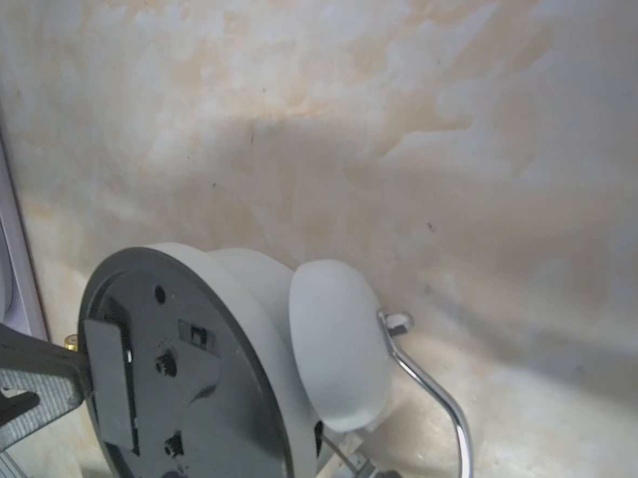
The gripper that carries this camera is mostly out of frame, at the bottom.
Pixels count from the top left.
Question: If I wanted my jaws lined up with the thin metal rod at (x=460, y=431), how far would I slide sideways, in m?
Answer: 0.055m right

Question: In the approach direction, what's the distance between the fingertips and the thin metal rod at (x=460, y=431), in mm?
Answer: around 24mm

